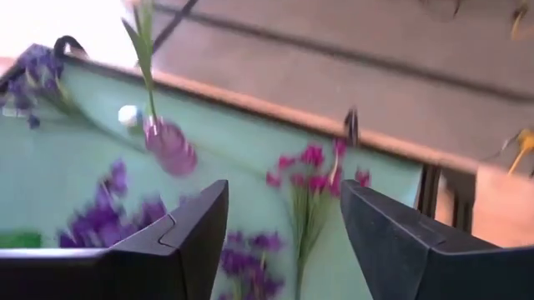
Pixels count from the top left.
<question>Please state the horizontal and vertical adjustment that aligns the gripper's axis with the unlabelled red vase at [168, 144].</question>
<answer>left by 6.5 inches, then down by 3.5 inches</answer>
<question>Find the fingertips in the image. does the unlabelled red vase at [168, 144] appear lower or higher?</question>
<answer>higher</answer>
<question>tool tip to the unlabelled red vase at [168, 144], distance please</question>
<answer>14.0 inches</answer>
